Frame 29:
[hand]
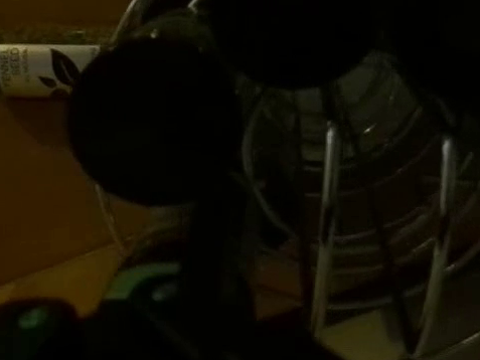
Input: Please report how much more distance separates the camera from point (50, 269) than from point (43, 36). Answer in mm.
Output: 81
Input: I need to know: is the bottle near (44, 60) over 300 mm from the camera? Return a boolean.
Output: True
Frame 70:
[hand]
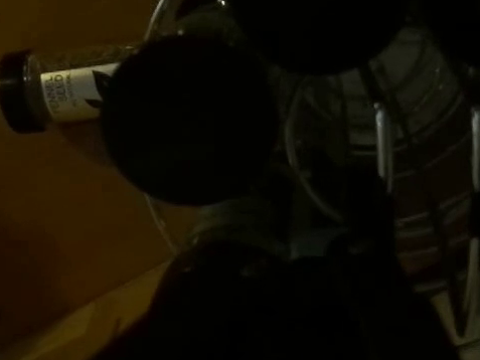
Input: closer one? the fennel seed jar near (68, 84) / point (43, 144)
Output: fennel seed jar near (68, 84)
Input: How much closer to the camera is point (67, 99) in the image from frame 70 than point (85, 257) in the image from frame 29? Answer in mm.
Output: 71
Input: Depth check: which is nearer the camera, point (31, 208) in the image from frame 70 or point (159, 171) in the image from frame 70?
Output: point (159, 171) in the image from frame 70
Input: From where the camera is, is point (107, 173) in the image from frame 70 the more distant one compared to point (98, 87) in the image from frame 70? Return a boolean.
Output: True
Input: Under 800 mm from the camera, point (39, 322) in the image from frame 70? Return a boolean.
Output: True
